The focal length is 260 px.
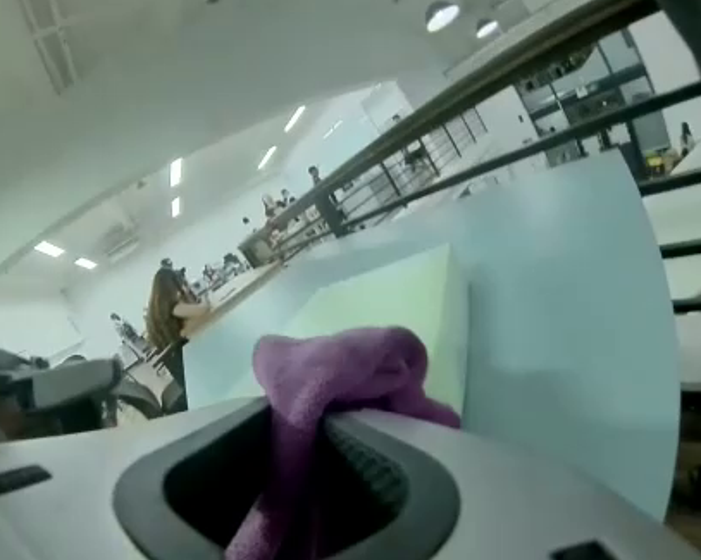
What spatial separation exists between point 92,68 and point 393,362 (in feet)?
10.770

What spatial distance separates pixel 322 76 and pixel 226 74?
4.792 feet

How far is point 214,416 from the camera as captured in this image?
76 millimetres

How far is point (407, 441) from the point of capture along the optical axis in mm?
73

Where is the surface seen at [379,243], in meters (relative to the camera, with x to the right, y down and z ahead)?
(0.089, -0.108, 0.786)

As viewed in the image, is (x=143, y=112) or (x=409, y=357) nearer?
(x=409, y=357)

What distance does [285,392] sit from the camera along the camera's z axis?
94 millimetres

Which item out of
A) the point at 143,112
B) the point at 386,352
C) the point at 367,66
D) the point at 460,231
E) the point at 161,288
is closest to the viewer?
the point at 386,352

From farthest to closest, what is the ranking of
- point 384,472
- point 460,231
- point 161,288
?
point 161,288
point 460,231
point 384,472

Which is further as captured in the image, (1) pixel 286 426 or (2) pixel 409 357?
(2) pixel 409 357

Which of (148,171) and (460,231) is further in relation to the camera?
(148,171)

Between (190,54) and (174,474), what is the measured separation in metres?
3.409

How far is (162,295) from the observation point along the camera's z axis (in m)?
1.387

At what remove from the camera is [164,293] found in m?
1.395

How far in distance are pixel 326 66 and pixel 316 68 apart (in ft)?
0.631

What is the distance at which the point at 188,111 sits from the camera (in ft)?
6.915

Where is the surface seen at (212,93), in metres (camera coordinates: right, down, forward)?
(-1.439, -2.103, 2.211)

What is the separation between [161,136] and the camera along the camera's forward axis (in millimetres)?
2001

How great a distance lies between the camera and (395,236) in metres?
0.770

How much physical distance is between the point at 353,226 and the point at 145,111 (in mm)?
2541

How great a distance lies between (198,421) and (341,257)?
2.704 ft

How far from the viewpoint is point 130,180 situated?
1.920m

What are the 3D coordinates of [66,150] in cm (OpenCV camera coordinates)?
(-251.1, -119.4, 129.8)
